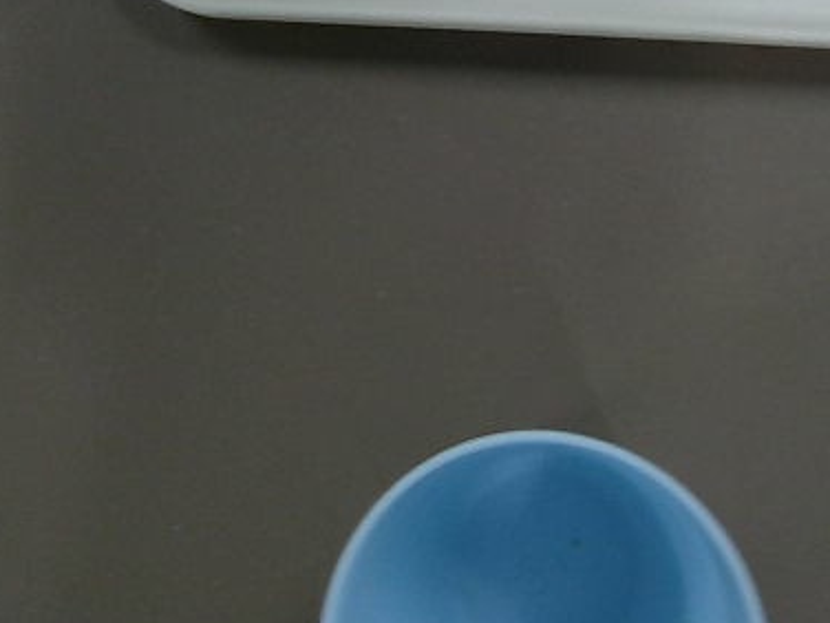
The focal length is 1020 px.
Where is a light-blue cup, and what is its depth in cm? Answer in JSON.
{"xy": [539, 586], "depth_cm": 24.0}
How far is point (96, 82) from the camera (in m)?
0.282
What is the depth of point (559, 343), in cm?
26.2
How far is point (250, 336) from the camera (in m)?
0.268
